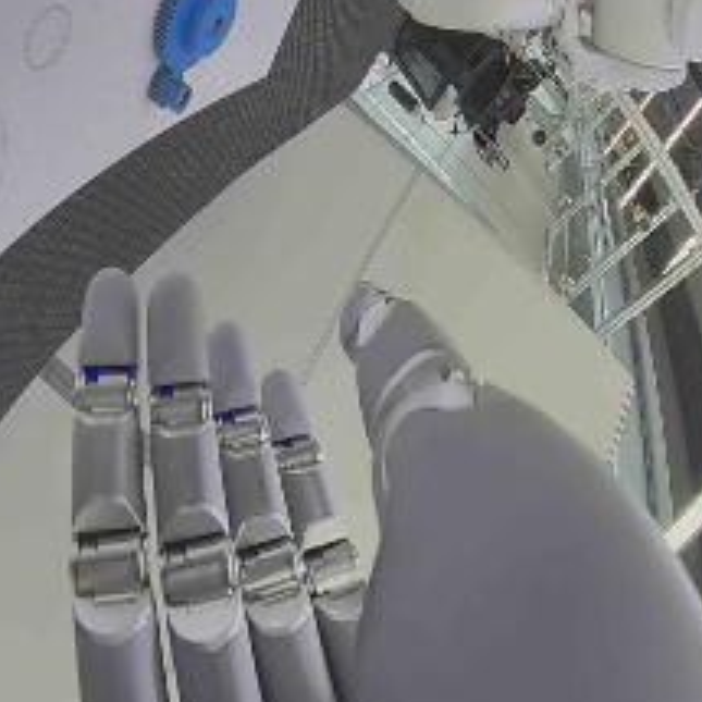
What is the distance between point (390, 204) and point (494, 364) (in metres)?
0.486

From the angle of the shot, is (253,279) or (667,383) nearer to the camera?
(253,279)

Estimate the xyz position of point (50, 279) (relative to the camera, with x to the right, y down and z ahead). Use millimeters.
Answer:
(-195, -45, 257)

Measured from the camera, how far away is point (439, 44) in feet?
5.437

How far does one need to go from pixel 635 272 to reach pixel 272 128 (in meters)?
3.251

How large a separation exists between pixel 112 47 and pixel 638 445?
3.029 metres

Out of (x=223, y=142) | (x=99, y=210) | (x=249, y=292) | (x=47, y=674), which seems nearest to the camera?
(x=99, y=210)

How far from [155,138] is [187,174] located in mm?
87

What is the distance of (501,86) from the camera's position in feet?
5.608

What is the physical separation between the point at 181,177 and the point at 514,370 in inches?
44.50

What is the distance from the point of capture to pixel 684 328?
2.566 meters

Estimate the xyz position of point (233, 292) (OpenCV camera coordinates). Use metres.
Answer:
(-0.303, -0.125, 1.135)

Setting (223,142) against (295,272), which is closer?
(223,142)

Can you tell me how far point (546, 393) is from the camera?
1.300 meters

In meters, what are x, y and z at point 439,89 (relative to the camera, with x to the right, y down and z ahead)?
(0.344, -0.910, 1.786)

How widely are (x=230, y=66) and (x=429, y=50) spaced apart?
64.50 inches

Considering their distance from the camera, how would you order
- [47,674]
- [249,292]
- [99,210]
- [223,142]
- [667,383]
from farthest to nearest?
[667,383], [249,292], [47,674], [223,142], [99,210]

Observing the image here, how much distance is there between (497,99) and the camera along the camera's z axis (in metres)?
1.720

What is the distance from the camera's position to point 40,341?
11.05 inches

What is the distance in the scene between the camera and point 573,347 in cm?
133.2

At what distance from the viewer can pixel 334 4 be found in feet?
1.340

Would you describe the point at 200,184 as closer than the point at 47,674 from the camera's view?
Yes

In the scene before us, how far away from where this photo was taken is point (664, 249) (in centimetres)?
272.6
